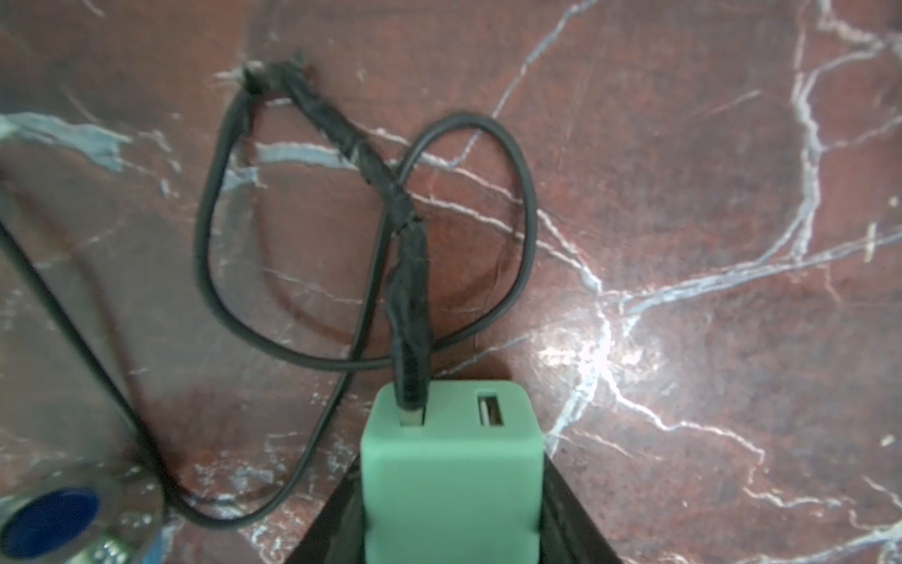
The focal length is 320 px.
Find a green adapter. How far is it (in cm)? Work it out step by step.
Pixel: (452, 473)
Edges: (361, 472), (542, 472)
Span in pixels = 542 − 361 = 181 px
Real span ≈ 3.9 cm
Distance from the camera = focal length × real span / span in pixels = 320 × 3.9 / 181 = 6.9 cm
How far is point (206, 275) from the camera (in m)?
0.083
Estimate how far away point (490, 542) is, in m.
0.070
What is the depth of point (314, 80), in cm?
7.3
